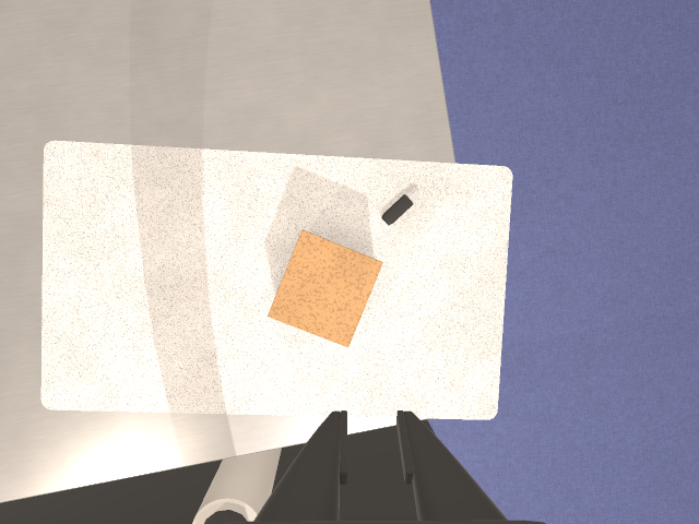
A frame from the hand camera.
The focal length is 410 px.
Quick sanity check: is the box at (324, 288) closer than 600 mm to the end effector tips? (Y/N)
Y.

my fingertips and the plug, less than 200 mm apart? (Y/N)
N.

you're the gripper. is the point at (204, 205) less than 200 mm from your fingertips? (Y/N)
N.

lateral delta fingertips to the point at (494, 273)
Right by 187 mm.

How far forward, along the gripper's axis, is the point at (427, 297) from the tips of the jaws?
351 mm.

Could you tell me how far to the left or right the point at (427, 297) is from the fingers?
Right by 98 mm.

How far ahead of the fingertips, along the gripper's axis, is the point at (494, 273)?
367 mm.

